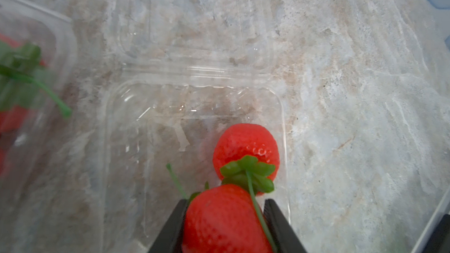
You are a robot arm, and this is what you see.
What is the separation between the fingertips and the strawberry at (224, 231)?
1.0 inches
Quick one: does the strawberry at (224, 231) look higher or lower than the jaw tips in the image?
lower
